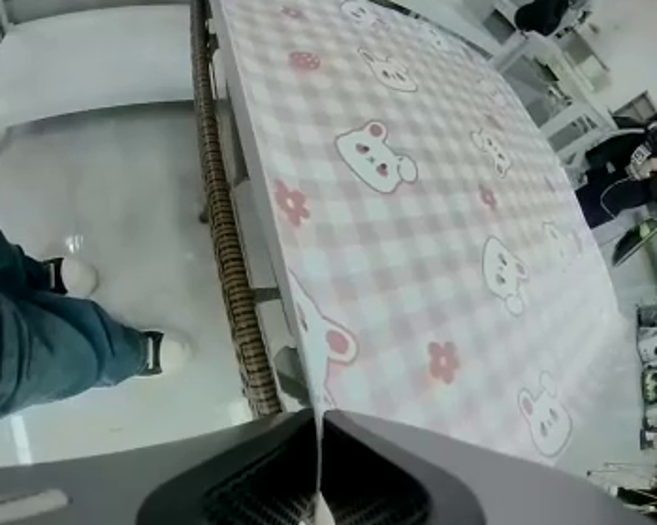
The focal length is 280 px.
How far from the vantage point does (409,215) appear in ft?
0.81

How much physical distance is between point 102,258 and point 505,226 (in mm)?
926

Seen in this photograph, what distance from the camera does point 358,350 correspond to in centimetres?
18.3

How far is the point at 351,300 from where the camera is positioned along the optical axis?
0.19 metres

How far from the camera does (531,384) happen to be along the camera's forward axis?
0.780 ft

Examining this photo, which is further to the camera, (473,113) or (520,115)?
(520,115)

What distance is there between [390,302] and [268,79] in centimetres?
23.0

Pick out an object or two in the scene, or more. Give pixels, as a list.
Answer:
- hem (307, 350)

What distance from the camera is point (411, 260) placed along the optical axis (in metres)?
0.23

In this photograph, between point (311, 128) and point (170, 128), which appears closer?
point (311, 128)

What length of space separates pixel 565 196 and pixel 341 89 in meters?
0.47

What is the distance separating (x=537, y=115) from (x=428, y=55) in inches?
66.15

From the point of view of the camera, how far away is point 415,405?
18.4cm

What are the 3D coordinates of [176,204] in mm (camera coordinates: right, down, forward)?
(-474, -184, 818)

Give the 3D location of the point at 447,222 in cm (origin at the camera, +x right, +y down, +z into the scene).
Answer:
(11.6, -3.9, 26.7)

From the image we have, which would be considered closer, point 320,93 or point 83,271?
point 320,93

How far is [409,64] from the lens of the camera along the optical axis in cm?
36.8

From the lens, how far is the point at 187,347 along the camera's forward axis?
2.278 ft
